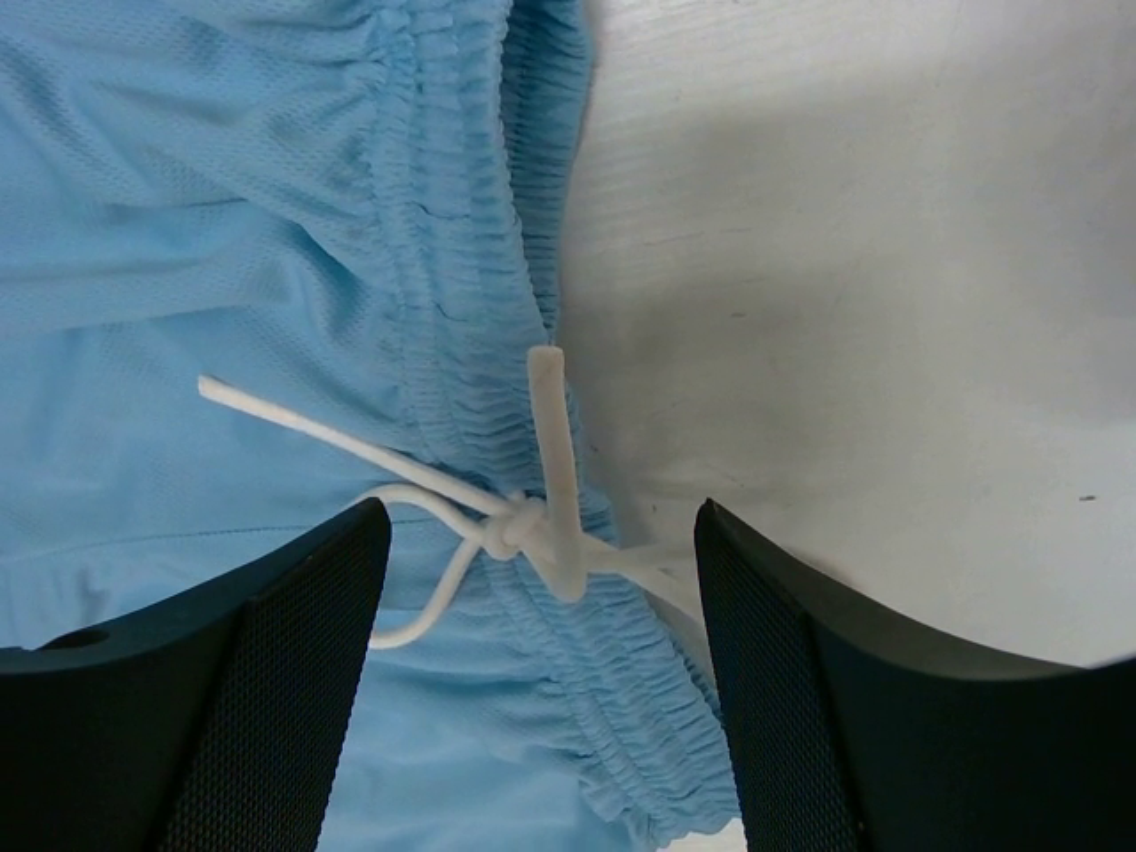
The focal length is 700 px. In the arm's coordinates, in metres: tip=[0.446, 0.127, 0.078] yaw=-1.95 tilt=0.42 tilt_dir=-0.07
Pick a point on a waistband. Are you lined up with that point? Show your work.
Waistband: pixel (462, 322)
Where the gripper would land: (550, 478)
Offset right in the picture ≈ -0.025 m
Offset up in the picture ≈ 0.029 m
Picture right, in the arm's axes = (cos(yaw), sin(yaw)) = (cos(-1.95), sin(-1.95)) = (-0.370, -0.929)
Picture up, in the arm's axes = (-sin(yaw), cos(yaw)) = (0.929, -0.370)
Move = offset right × picture right + offset up × picture up = -0.025 × (-0.370, -0.929) + 0.029 × (0.929, -0.370) = (0.036, 0.012) m
New position = tip + move = (0.446, 0.127) + (0.036, 0.012) = (0.482, 0.139) m
Length of the move = √(0.036² + 0.012²) = 0.038 m
Lined up (within 0.02 m)? 0.038 ≥ 0.02, so no
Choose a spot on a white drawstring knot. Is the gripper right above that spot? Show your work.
White drawstring knot: pixel (520, 528)
Where the gripper would land: (550, 478)
Offset right in the picture ≈ -0.010 m
Offset up in the picture ≈ -0.026 m
Picture right, in the arm's axes = (cos(yaw), sin(yaw)) = (cos(-1.95), sin(-1.95)) = (-0.370, -0.929)
Picture up, in the arm's axes = (-sin(yaw), cos(yaw)) = (0.929, -0.370)
Move = offset right × picture right + offset up × picture up = -0.010 × (-0.370, -0.929) + (-0.026) × (0.929, -0.370) = (-0.020, 0.019) m
New position = tip + move = (0.446, 0.127) + (-0.020, 0.019) = (0.426, 0.146) m
Length of the move = √((-0.020)² + 0.019²) = 0.028 m
Lined up (within 0.02 m)? 0.028 ≥ 0.02, so no
